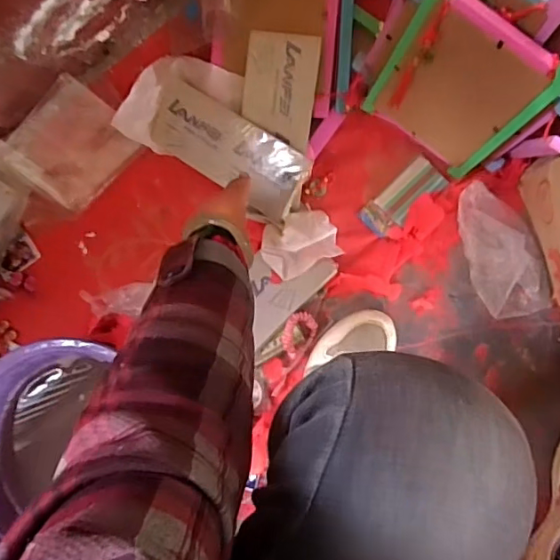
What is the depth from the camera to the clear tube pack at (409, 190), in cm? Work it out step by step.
Opposite edges: (369, 229), (435, 167)
Actual size across the view ≈ 11.3 cm
Size in the image = sqrt((435 - 369)^2 + (229 - 167)^2) = 91 px
Focal length ≈ 530 px
Depth = focal length * actual size / size in the image = 530 * 11.3 / 91 = 65.8 cm
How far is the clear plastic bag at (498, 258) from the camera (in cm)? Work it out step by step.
Opposite edges: (477, 180), (518, 317)
Actual size across the view ≈ 17.0 cm
Size in the image = sqrt((518 - 477)^2 + (317 - 180)^2) = 143 px
Depth = focal length * actual size / size in the image = 530 * 17.0 / 143 = 63.0 cm
